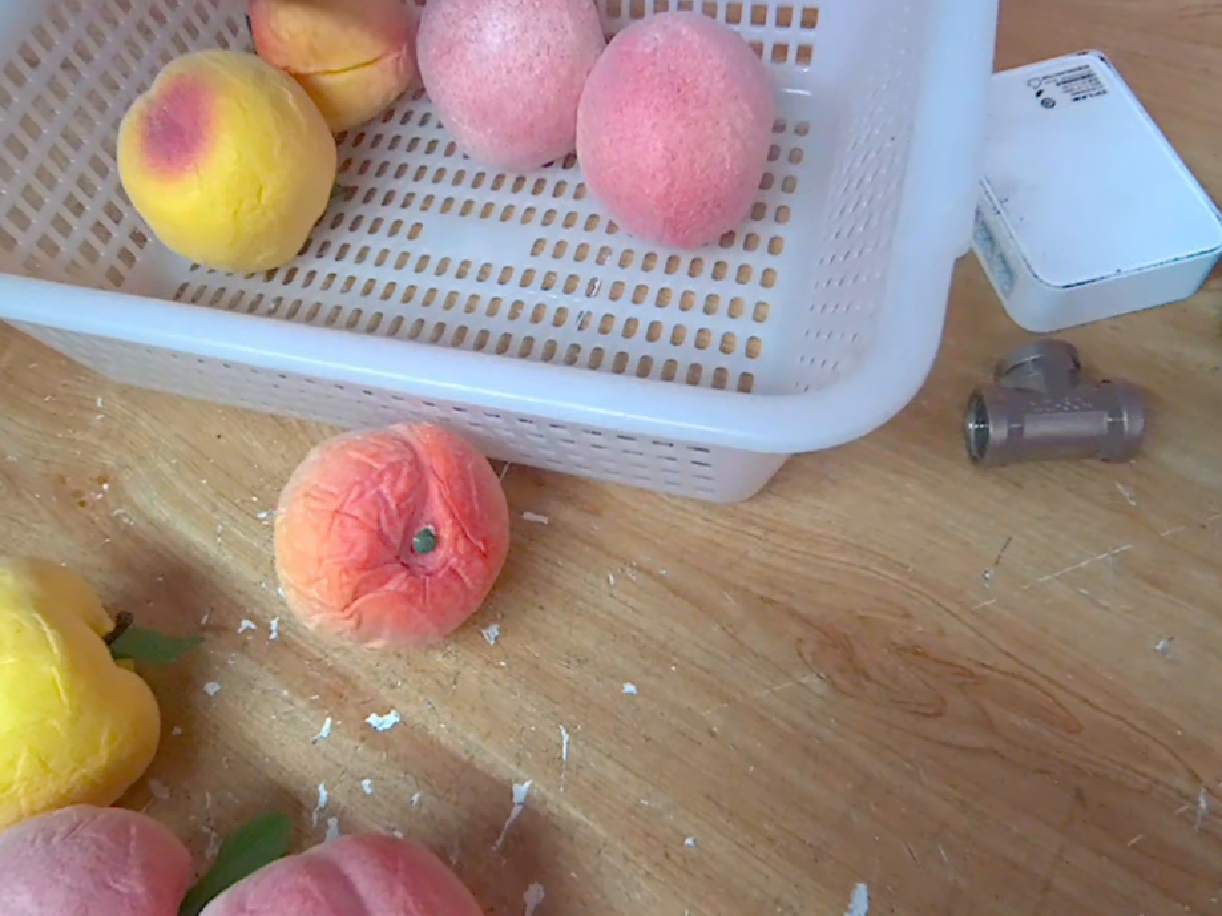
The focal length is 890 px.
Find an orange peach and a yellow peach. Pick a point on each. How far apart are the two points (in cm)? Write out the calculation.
Orange peach: pixel (394, 533), depth ≈ 25.7 cm
Yellow peach: pixel (225, 145), depth ≈ 33.2 cm
Difference across the image ≈ 15.2 cm
Depth difference = 33.2 − 25.7 = 7.5 cm
Straight-line distance = √(difference across the image² + depth difference²) = √(15.2² + 7.5²) = 16.9 cm
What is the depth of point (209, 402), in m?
0.373
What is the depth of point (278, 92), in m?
0.344
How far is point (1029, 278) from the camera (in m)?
0.315
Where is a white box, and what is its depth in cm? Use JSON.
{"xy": [1102, 234], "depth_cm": 31.6}
